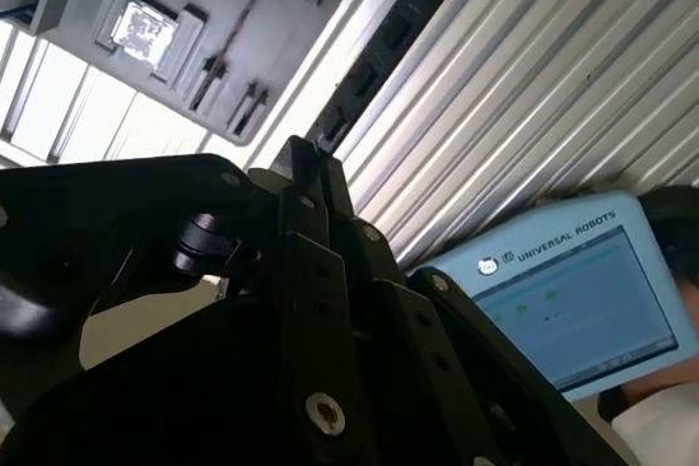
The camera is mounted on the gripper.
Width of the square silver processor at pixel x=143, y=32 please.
3.5cm
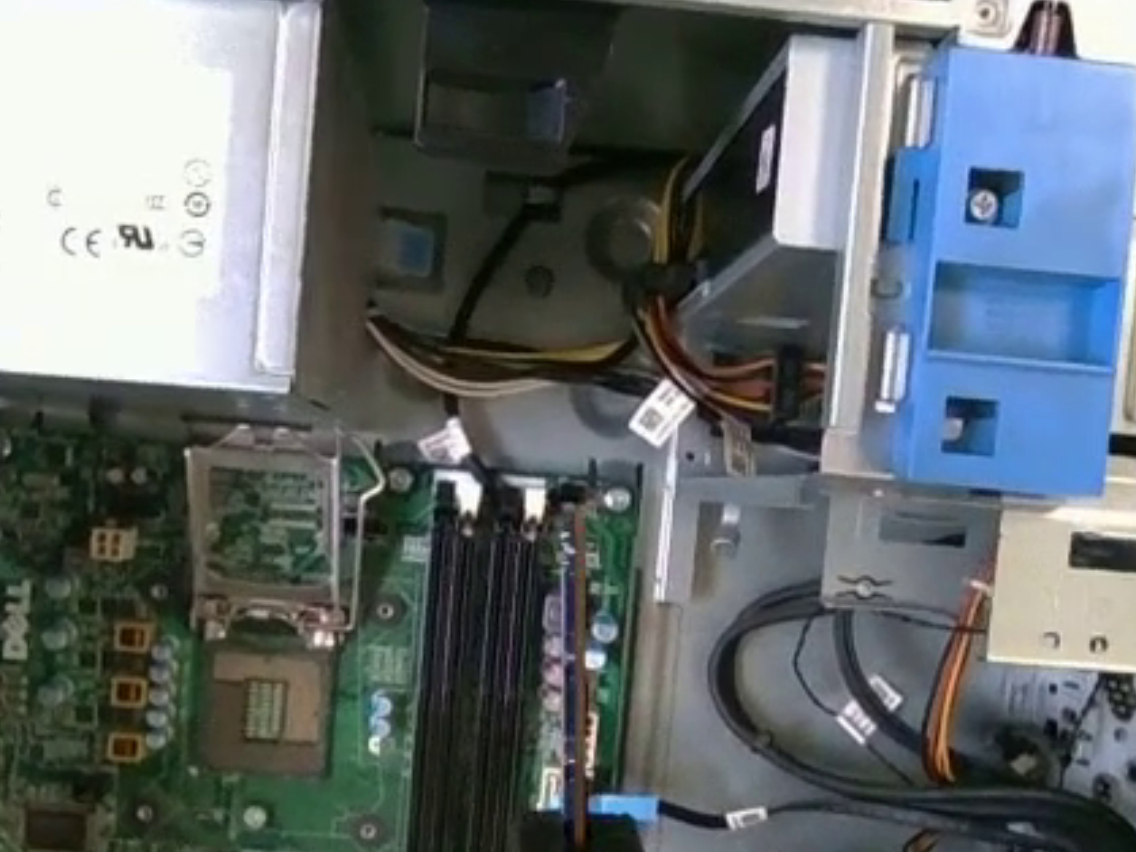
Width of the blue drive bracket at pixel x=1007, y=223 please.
4.4cm
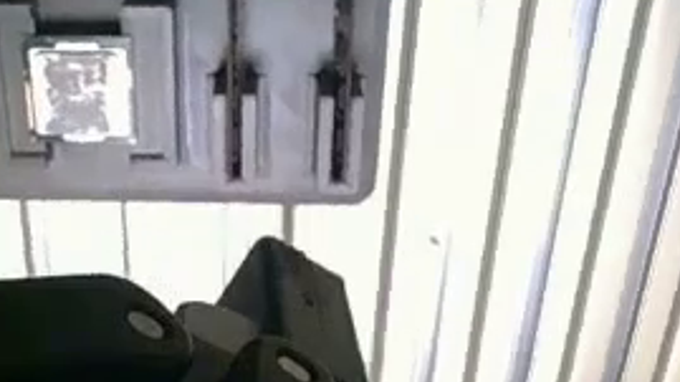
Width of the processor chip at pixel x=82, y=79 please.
3.6cm
